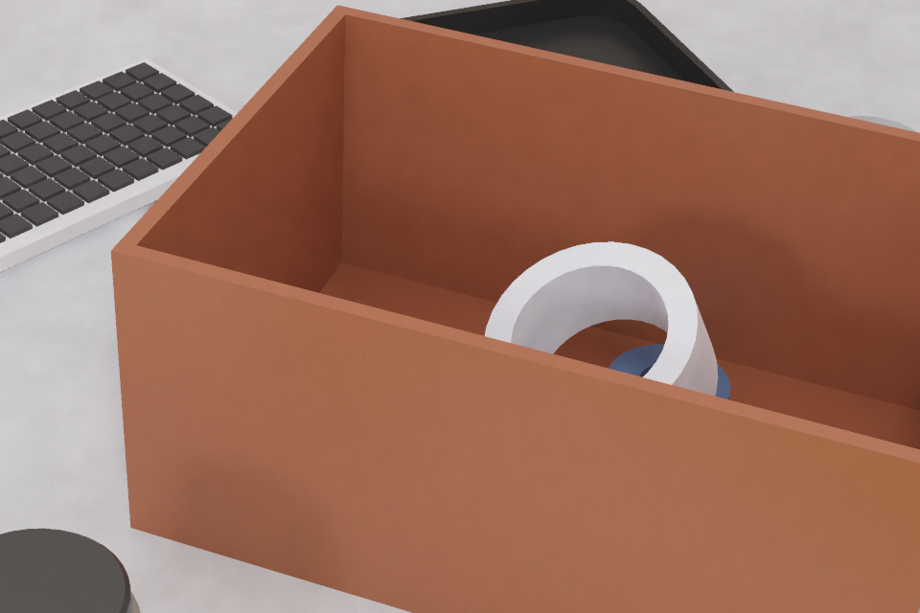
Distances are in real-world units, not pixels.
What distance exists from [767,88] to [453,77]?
37.4 centimetres

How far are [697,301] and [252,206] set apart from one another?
0.852 ft

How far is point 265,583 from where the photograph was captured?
94.6 centimetres

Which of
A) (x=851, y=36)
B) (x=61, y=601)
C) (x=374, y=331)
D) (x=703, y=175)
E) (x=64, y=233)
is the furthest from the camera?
(x=851, y=36)

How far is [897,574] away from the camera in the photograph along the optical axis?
0.817 m

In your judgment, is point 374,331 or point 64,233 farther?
point 64,233

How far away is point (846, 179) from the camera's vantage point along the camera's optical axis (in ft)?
3.316

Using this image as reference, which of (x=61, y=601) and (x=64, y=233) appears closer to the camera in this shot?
(x=61, y=601)

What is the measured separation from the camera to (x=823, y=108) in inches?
52.89

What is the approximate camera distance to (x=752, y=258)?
1.058 meters

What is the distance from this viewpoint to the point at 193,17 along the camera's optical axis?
1405 mm

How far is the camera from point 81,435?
102.8cm

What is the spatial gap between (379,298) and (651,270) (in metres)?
0.260

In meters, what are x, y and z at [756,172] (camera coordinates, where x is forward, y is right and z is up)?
(1.027, 0.157, 0.071)

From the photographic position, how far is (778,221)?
1.039m

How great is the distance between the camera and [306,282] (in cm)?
110.9

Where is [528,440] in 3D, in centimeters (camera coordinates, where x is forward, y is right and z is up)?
(84.8, 3.0, -5.9)

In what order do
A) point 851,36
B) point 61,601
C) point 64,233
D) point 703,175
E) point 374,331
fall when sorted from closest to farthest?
point 61,601 < point 374,331 < point 703,175 < point 64,233 < point 851,36

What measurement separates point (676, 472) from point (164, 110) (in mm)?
559

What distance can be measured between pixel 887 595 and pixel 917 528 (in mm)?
41

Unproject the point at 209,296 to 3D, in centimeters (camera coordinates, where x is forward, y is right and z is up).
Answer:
(86.7, -11.2, 0.4)

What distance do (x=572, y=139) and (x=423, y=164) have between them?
0.094m

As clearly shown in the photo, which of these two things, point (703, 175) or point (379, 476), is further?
point (703, 175)
